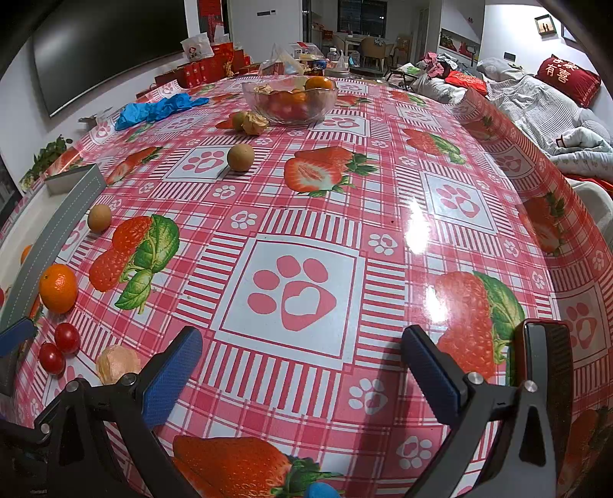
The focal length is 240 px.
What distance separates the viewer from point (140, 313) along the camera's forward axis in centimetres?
12.0

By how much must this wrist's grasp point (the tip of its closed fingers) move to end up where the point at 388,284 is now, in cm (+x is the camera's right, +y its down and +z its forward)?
(5.0, -2.3, 0.1)

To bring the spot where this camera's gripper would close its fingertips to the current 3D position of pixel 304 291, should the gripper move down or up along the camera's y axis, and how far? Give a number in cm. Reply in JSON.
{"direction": "up", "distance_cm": 2.0}

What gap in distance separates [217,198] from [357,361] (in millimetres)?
156

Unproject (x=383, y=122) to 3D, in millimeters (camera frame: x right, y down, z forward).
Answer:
(119, -199, 277)

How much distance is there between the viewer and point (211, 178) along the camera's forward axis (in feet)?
0.640

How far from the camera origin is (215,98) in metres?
0.382

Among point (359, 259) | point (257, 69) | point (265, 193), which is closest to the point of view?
point (359, 259)

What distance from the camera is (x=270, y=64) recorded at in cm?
58.5

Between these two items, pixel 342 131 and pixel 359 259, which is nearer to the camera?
pixel 359 259

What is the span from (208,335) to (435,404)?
0.368 feet

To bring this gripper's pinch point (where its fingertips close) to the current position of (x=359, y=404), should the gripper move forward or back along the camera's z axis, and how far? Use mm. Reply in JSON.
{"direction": "back", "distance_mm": 36}

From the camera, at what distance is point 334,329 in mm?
116

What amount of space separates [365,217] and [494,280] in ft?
0.363

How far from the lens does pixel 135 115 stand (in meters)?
0.350

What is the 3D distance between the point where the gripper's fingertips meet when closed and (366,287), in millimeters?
42

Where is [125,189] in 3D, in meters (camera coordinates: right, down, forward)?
(-0.194, -0.081, 0.199)

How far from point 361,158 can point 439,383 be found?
20.4cm

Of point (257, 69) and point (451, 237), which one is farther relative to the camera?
point (257, 69)

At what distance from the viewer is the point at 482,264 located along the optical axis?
0.450 feet

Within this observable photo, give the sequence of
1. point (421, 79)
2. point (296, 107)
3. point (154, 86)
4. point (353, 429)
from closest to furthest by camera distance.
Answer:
point (353, 429)
point (296, 107)
point (154, 86)
point (421, 79)

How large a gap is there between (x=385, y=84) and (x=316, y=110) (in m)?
0.513

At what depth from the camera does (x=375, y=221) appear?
0.524ft

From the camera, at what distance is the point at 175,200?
180 millimetres

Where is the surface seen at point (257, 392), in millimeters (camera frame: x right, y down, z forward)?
(-20, 61, 97)

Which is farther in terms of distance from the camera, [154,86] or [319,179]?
[154,86]

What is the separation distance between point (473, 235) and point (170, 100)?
0.542 m
